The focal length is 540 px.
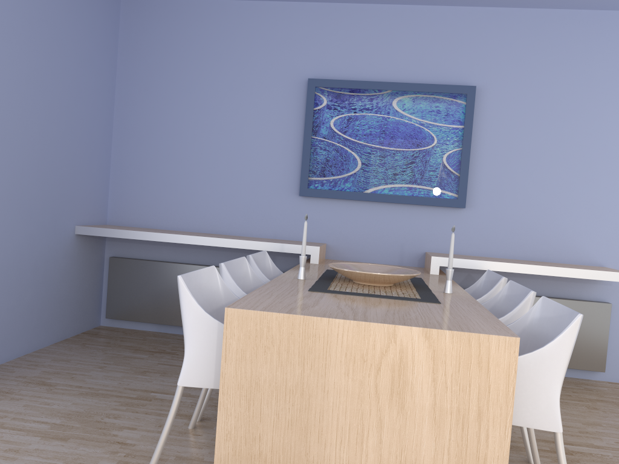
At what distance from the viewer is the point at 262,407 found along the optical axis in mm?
1884

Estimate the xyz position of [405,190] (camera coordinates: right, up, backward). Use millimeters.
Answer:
(725, 316, -4032)

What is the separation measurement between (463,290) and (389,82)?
1853 millimetres

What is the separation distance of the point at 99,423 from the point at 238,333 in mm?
1137

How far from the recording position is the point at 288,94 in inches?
165

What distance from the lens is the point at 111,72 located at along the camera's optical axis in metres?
4.29

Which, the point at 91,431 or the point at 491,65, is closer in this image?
the point at 91,431

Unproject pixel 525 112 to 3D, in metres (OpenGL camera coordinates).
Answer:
(1.60, 0.89, -3.97)

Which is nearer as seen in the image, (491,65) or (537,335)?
(537,335)

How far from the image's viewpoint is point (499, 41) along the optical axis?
3980 mm

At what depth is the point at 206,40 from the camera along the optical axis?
14.0ft

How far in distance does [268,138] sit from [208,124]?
505 millimetres

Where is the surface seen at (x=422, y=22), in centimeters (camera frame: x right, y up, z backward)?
(85, 158, -405)

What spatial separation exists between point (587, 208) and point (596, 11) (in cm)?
143

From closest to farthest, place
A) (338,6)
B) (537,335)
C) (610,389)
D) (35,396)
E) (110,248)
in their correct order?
(537,335) < (35,396) < (610,389) < (338,6) < (110,248)

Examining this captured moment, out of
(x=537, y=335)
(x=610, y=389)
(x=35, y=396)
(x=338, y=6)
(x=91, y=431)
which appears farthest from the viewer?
(x=338, y=6)

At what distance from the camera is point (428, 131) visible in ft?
13.1

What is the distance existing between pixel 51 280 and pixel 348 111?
2.46 metres

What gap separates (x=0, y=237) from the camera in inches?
125

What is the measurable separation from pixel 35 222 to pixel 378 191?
94.1 inches

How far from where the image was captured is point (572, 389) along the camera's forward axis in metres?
3.69

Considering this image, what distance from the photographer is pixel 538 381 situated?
1.91 metres

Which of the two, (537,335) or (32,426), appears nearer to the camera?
(537,335)
